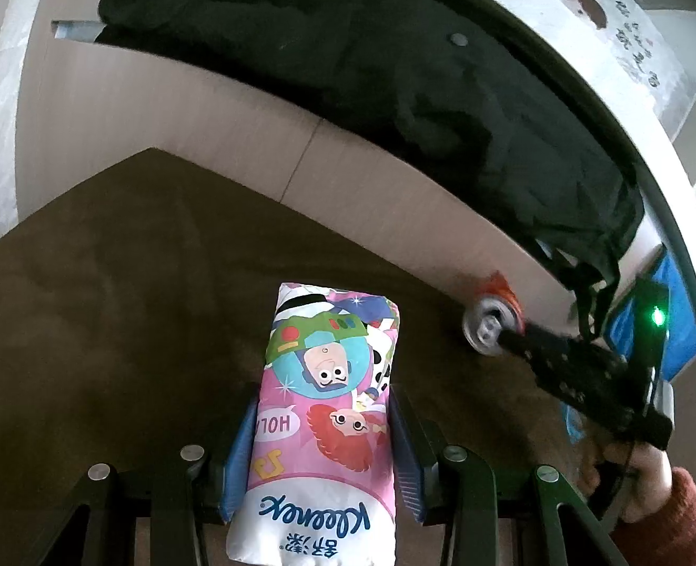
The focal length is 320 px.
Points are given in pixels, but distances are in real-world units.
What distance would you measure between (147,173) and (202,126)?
8.2 cm

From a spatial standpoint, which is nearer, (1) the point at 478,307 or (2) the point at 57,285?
(2) the point at 57,285

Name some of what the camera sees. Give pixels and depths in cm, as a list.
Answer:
- pink Kleenex tissue pack (323, 424): 9.1 cm
- pale wooden ledge (218, 119): 28.1 cm
- dark brown table (86, 319): 13.1 cm
- can (491, 319): 27.6 cm
- black garment (375, 66): 22.7 cm

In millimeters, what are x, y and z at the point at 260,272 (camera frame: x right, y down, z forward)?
(-64, -8, 230)

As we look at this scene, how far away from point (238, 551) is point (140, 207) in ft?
0.788

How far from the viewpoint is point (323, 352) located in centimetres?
10.8

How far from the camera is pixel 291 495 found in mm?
75

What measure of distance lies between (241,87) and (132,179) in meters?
0.136

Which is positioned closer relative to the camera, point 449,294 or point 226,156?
point 226,156

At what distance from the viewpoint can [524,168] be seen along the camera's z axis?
0.868ft

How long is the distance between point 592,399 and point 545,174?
0.704 feet

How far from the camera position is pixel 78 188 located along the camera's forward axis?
0.613ft

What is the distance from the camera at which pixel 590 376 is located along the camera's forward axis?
17.3 centimetres

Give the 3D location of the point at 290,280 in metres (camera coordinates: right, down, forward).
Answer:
(-0.043, -0.002, 0.241)

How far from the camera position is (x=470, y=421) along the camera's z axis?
23.2 cm

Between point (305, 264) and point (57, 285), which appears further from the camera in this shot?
point (305, 264)

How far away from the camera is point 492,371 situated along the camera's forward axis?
304 millimetres

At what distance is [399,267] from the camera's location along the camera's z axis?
35.0 cm
